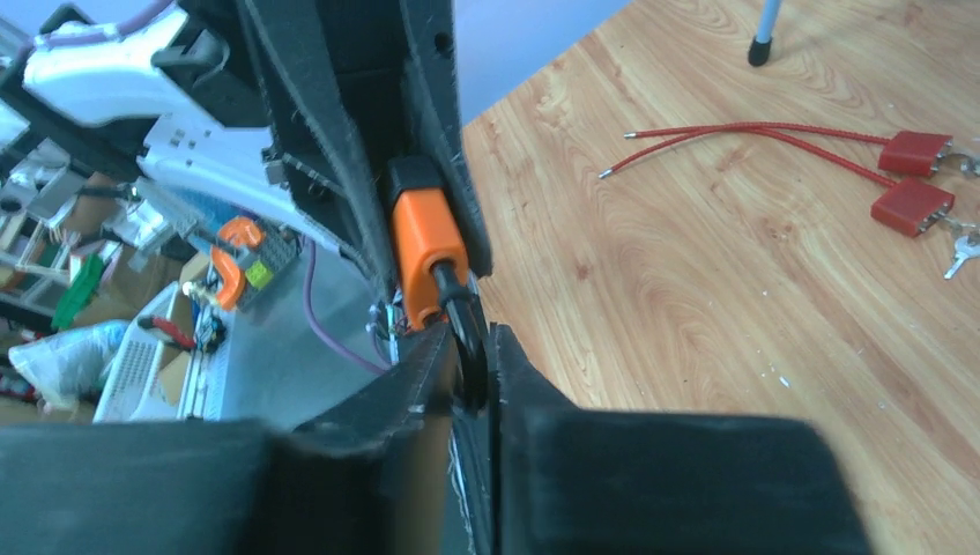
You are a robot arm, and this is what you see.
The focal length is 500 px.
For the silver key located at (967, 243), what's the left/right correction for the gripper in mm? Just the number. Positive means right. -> 319
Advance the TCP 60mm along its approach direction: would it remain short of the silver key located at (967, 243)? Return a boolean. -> True
